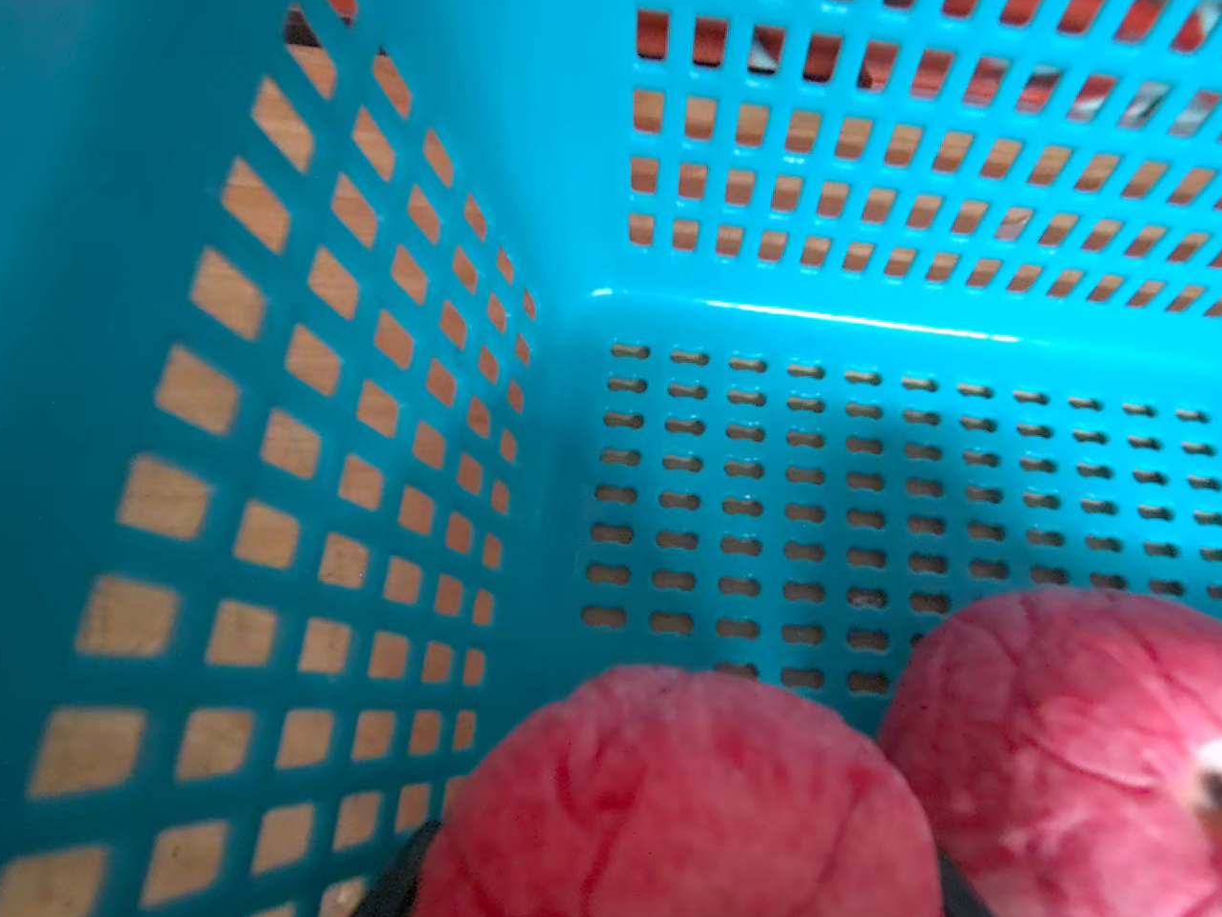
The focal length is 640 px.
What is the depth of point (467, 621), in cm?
13.5
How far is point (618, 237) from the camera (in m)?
0.16
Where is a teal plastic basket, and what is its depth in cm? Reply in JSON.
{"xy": [47, 333], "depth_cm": 5.9}
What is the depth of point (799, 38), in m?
0.12
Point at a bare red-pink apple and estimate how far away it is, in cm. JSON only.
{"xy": [670, 807], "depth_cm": 7.4}
